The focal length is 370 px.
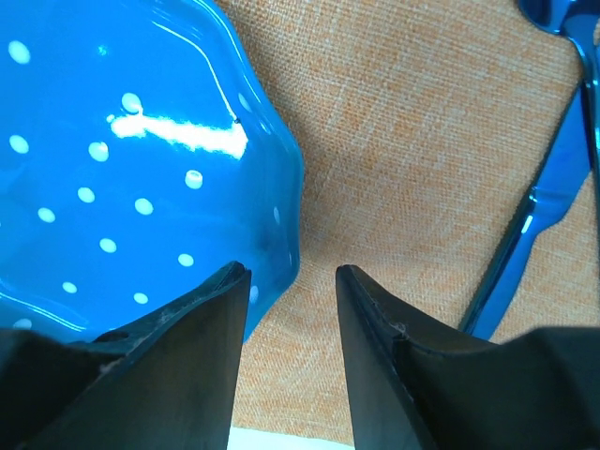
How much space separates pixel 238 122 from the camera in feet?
0.459

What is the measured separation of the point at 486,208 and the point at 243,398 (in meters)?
0.172

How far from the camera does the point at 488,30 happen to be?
123mm

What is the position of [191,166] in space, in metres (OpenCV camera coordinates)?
(-0.043, -0.023, 0.150)

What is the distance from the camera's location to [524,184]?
151 mm

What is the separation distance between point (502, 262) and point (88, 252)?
194mm

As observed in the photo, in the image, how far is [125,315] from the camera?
19.4 centimetres

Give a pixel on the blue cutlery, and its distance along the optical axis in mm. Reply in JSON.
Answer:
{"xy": [524, 234], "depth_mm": 159}

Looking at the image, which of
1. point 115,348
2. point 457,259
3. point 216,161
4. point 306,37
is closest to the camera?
point 115,348

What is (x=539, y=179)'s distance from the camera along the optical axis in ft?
0.484

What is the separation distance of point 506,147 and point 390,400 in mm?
118

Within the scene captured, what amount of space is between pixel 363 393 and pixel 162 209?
0.113m

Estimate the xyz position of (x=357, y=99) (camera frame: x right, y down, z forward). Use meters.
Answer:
(0.022, -0.045, 0.135)

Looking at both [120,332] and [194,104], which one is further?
[194,104]

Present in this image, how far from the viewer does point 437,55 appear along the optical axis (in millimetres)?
127

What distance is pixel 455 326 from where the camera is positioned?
0.192 meters

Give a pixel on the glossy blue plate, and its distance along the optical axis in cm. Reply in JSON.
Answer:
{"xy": [94, 188], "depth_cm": 15.9}

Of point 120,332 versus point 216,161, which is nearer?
point 120,332

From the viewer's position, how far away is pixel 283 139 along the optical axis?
0.450ft
